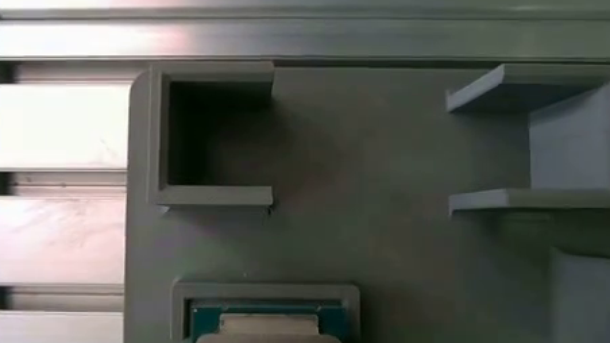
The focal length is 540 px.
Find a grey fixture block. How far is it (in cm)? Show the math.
Location: (576, 107)
Edge pixels: (537, 64), (540, 207)
Span in pixels = sqrt((540 - 537)^2 + (207 - 64)^2) = 143 px
Actual span: about 3.8 cm
Depth = focal length * actual span / span in pixels = 540 * 3.8 / 143 = 14.3 cm
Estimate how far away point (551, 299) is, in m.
0.174
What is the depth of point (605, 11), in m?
0.187
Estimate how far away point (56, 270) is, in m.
0.186
